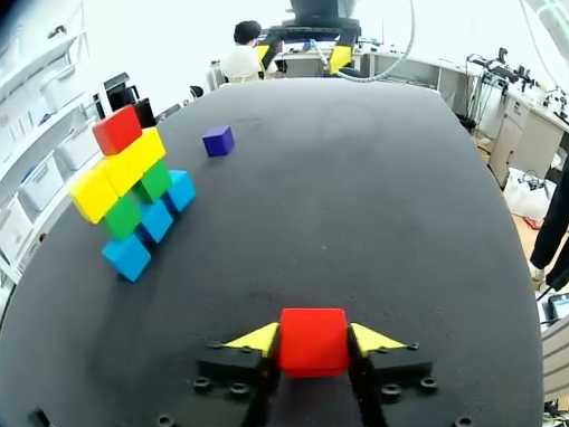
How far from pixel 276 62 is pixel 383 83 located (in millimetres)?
2039

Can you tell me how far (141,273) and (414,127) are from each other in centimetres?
40.2

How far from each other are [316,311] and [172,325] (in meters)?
0.11

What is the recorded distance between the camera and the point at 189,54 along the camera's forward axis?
209.8 centimetres

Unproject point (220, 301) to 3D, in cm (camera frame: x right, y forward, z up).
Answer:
(-4.5, 14.8, -5.8)

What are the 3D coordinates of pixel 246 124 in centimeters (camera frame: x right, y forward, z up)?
(-6.7, 37.8, 15.1)

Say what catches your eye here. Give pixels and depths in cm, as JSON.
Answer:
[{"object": "red cube", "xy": [313, 342], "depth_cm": 9.1}]

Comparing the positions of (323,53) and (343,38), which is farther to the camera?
(323,53)

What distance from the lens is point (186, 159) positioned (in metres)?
0.32

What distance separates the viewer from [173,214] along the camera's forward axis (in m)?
0.23

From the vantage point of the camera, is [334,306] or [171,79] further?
[171,79]

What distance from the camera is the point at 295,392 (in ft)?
0.33

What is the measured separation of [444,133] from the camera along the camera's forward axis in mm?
298

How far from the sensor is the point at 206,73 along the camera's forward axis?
2.40 m

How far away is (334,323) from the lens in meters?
0.10

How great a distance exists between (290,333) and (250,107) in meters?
0.46

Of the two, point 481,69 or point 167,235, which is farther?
point 481,69

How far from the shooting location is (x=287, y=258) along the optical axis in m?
0.17
